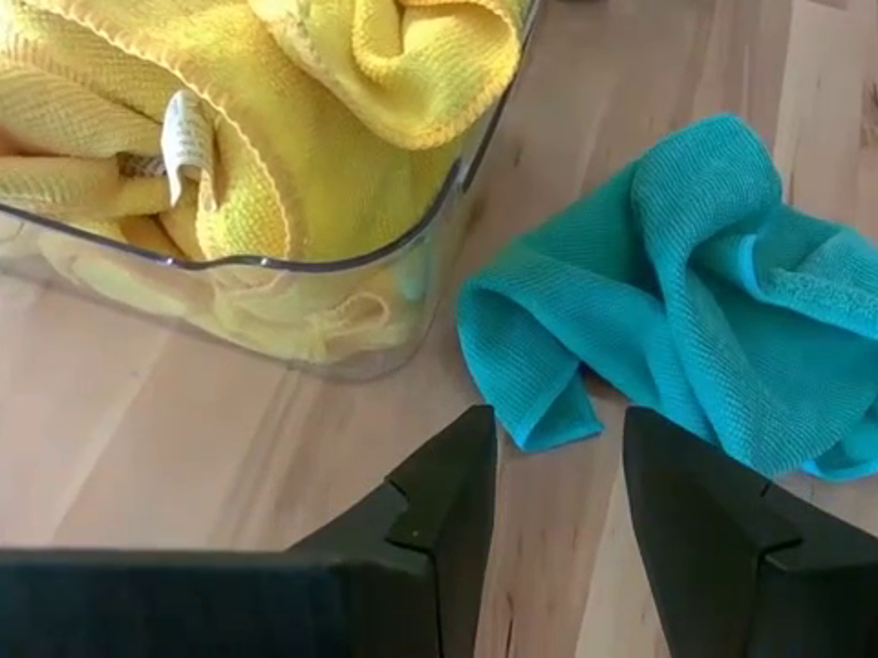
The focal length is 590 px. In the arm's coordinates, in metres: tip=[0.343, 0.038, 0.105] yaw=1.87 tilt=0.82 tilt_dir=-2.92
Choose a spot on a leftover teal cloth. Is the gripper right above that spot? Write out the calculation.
Leftover teal cloth: pixel (725, 302)
Going straight down, the gripper lands at: (515, 535)
Gap right in the image: about 0.075 m
Gap up in the image: about 0.078 m
Image right, in the arm's axes = (cos(yaw), sin(yaw)) = (cos(1.87), sin(1.87)) = (-0.295, 0.956)
Image up, in the arm's axes = (-sin(yaw), cos(yaw)) = (-0.956, -0.295)
Move = gap right * image right + gap up * image up = 0.075 * (-0.295, 0.956) + 0.078 * (-0.956, -0.295) = (-0.097, 0.049) m
Goal = tip + move = (0.343, 0.038) + (-0.097, 0.049) = (0.246, 0.087) m
Distance to move = sqrt((-0.097)^2 + 0.049^2) = 0.109 m
Lined up (within 0.02 m)? 0.109 >= 0.02, so no
